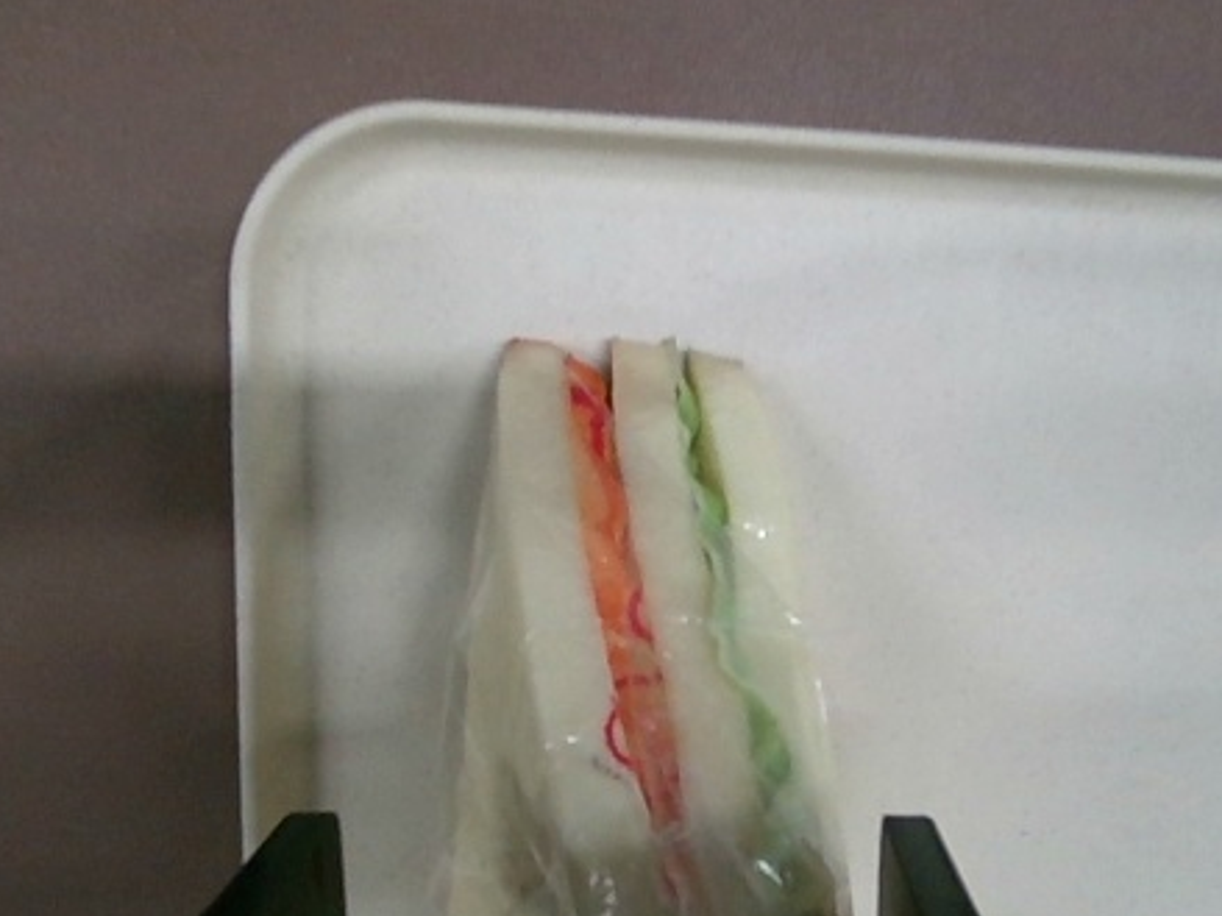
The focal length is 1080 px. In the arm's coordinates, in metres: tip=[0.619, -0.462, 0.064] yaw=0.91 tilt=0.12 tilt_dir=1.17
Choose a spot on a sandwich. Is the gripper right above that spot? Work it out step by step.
Sandwich: at (649, 652)
Going straight down, the gripper lands at: (617, 844)
Offset right in the image ~ 0.006 m
Offset up in the image ~ 0.029 m
Image right, in the arm's axes = (cos(yaw), sin(yaw)) = (cos(0.91), sin(0.91)) = (0.614, 0.790)
Image up, in the arm's axes = (-sin(yaw), cos(yaw)) = (-0.790, 0.614)
Move = offset right * image right + offset up * image up = 0.006 * (0.614, 0.790) + 0.029 * (-0.790, 0.614) = (-0.019, 0.023) m
Target = tip + move = (0.619, -0.462) + (-0.019, 0.023) = (0.600, -0.439) m
Length of the move = sqrt((-0.019)**2 + 0.023**2) = 0.030 m
Lined up (within 0.02 m)? 0.030 >= 0.02, so no
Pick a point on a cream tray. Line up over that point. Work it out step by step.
Cream tray: at (1137, 458)
Going straight down, the gripper lands at: (617, 844)
Offset right in the image ~ 0.114 m
Offset up in the image ~ 0.051 m
Image right, in the arm's axes = (cos(yaw), sin(yaw)) = (cos(0.91), sin(0.91)) = (0.614, 0.790)
Image up, in the arm's axes = (-sin(yaw), cos(yaw)) = (-0.790, 0.614)
Move = offset right * image right + offset up * image up = 0.114 * (0.614, 0.790) + 0.051 * (-0.790, 0.614) = (0.030, 0.121) m
Target = tip + move = (0.619, -0.462) + (0.030, 0.121) = (0.649, -0.341) m
Length of the move = sqrt(0.030**2 + 0.121**2) = 0.125 m
Lined up to begin with (within 0.02 m)? 0.125 >= 0.02, so no
